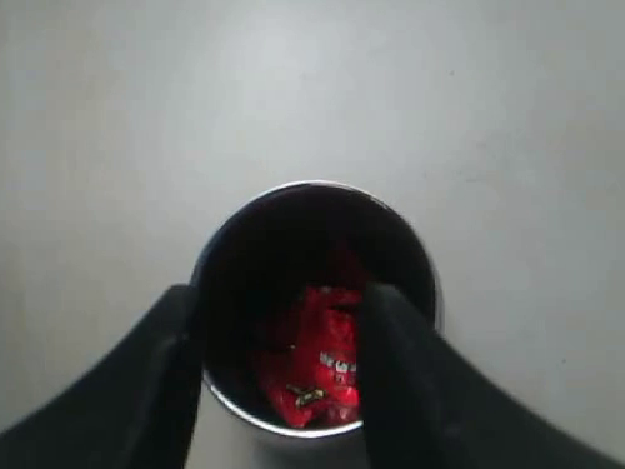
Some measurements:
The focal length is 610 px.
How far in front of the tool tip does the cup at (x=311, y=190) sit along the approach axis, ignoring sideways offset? 6.1 cm
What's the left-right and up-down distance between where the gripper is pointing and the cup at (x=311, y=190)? 0.9 cm to the right and 0.3 cm up
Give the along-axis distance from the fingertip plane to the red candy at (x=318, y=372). 4.6 cm
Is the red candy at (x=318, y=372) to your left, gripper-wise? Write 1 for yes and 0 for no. 0
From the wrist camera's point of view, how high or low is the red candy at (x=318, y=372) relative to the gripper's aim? 4.8 cm down
